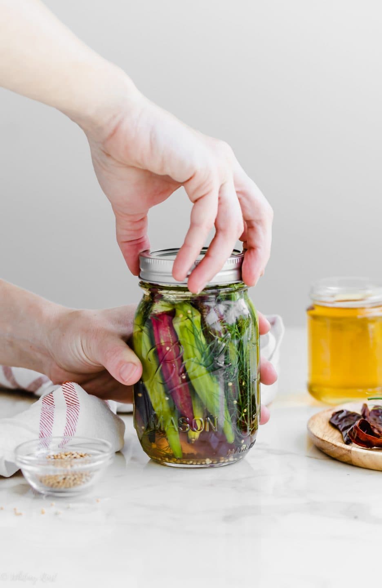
- the small glass bowl len (cm): 5.8
- gripper opening for the glass jar at 196,366 (cm): 7.4
- estimated 3D distance, the small glass bowl at 63,464 to the green okra pod at 155,384 (cm): 7.9
- longest side of the glass jar at 196,366 (cm): 14.0
- longest extent of the green okra pod at 155,384 (cm): 10.0
- the silver metal lid at 165,263 long side (cm): 6.5
